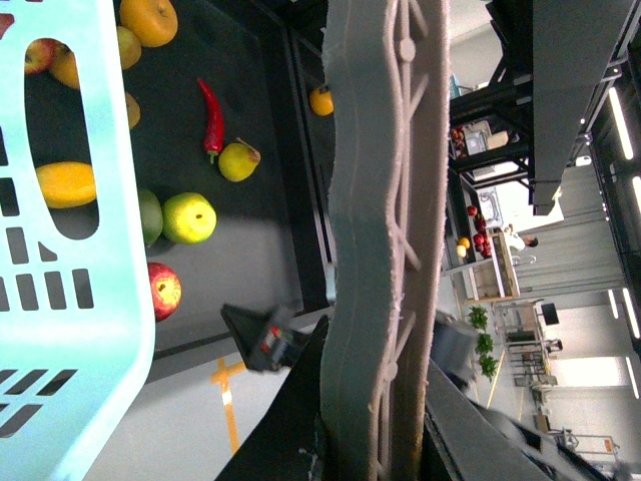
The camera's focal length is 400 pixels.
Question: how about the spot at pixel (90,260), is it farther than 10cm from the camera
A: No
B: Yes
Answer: B

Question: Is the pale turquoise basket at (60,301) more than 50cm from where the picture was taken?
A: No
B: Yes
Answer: A

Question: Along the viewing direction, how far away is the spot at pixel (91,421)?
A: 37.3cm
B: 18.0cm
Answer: B

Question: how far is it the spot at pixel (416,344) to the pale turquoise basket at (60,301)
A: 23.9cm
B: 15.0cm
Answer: A

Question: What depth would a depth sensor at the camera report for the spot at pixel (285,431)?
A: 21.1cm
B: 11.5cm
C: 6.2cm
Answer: C

